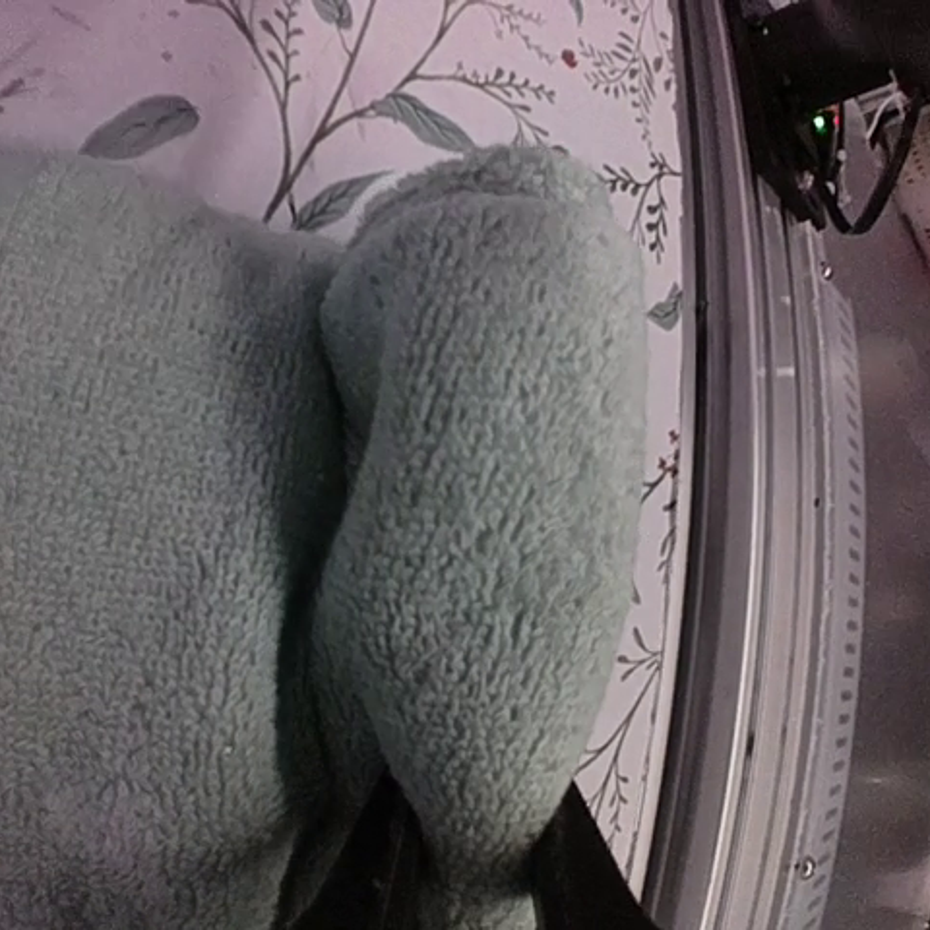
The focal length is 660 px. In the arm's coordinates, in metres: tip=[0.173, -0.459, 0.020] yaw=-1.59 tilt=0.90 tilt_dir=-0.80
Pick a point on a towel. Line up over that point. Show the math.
Towel: pixel (270, 508)
Where the gripper would land: (391, 755)
Offset right in the image ~ -0.030 m
Offset up in the image ~ 0.043 m
Image right, in the arm's axes = (cos(yaw), sin(yaw)) = (cos(-1.59), sin(-1.59)) = (-0.019, -1.000)
Image up, in the arm's axes = (-sin(yaw), cos(yaw)) = (1.000, -0.019)
Move = offset right * image right + offset up * image up = -0.030 * (-0.019, -1.000) + 0.043 * (1.000, -0.019) = (0.044, 0.029) m
New position = tip + move = (0.173, -0.459) + (0.044, 0.029) = (0.217, -0.430) m
Distance to move = sqrt(0.044**2 + 0.029**2) = 0.053 m
Lined up before moving (within 0.02 m)? 0.053 >= 0.02, so no
